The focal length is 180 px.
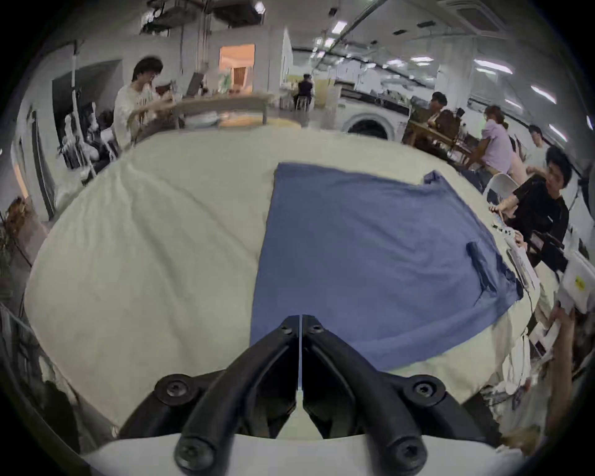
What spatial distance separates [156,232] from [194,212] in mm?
77

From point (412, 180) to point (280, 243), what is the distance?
512mm

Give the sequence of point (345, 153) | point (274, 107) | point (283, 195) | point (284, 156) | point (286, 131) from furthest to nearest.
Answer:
point (274, 107) > point (286, 131) > point (345, 153) > point (284, 156) > point (283, 195)

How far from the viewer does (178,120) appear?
1.01 meters

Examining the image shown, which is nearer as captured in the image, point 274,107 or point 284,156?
point 284,156

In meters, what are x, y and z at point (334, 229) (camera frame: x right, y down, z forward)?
(0.059, -0.015, 0.279)

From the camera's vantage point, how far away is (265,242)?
24.7 centimetres

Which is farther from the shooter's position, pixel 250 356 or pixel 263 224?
pixel 263 224

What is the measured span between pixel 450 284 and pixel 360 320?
0.635 feet

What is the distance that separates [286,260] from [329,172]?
0.27 metres

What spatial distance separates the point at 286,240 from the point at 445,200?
505mm

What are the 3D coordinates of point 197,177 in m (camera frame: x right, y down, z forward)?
(-0.233, -0.142, 0.354)

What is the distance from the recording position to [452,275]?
0.771 feet

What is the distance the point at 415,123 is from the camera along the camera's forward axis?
98.4 centimetres

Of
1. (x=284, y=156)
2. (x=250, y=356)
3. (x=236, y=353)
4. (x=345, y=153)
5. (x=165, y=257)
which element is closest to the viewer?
(x=250, y=356)

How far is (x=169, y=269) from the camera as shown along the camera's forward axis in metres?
0.20

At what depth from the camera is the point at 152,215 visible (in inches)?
10.15

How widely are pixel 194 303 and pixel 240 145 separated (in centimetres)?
52.1

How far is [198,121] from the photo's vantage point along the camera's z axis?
254.4 centimetres

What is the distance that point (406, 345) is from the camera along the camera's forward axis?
15.8 cm

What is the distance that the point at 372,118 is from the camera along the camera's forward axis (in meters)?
1.03

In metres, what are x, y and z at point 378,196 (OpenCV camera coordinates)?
(0.181, -0.096, 0.364)

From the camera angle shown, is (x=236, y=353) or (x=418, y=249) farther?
(x=418, y=249)
